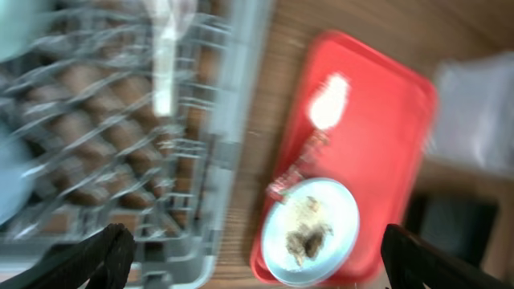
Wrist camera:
How far are the tips of the gripper jaws from the red tray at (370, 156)? Give it in cm. A rough figure will do. Tell me briefly.
approx 43 centimetres
